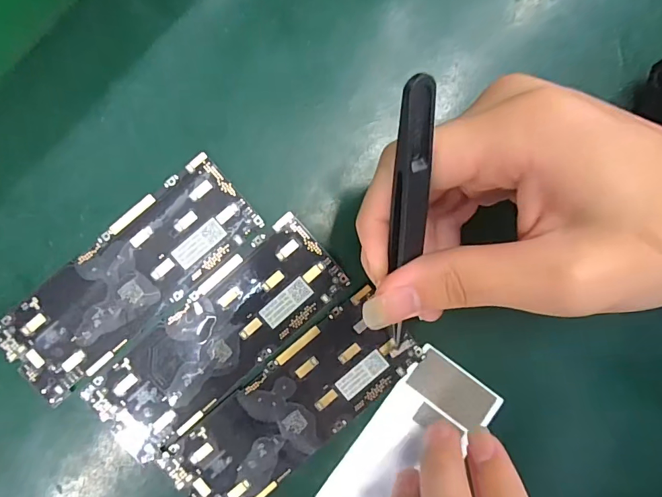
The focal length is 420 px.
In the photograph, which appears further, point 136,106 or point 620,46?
point 620,46

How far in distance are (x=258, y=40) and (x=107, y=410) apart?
183 millimetres

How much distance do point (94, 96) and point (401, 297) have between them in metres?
0.160

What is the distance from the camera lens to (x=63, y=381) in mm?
177

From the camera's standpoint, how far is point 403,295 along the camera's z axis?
0.151 m

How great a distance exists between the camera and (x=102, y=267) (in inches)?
7.13

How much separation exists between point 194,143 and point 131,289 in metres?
0.073

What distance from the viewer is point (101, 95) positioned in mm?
182

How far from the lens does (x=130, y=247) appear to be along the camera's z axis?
18.3 centimetres

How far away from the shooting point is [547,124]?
0.421 feet

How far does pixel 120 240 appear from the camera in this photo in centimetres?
18.3

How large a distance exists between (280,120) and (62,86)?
0.099 meters

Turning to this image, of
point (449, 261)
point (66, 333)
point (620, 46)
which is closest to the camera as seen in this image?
point (449, 261)

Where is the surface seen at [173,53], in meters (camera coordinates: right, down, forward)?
(-0.071, -0.088, 0.184)

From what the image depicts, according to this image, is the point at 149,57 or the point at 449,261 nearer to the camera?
the point at 449,261

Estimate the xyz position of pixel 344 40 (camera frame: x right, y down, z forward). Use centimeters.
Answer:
(0.6, -9.8, 20.1)

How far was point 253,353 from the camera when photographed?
189mm

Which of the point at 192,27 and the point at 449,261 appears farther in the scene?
the point at 192,27

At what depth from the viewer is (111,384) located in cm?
18.0

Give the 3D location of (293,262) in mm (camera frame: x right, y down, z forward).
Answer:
(-18, 7, 193)

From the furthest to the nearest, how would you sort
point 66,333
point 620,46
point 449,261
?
point 620,46, point 66,333, point 449,261

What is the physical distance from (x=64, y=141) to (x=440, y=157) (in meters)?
0.162

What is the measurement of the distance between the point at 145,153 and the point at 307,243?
0.278ft
